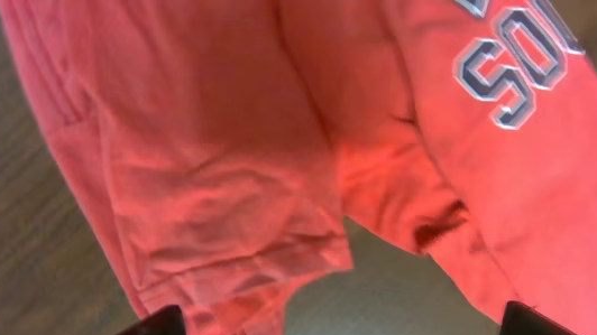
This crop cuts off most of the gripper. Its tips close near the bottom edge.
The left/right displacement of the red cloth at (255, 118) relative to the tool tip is 4.5 cm left.
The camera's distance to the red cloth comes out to 19.1 cm.
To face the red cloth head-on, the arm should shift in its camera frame up.
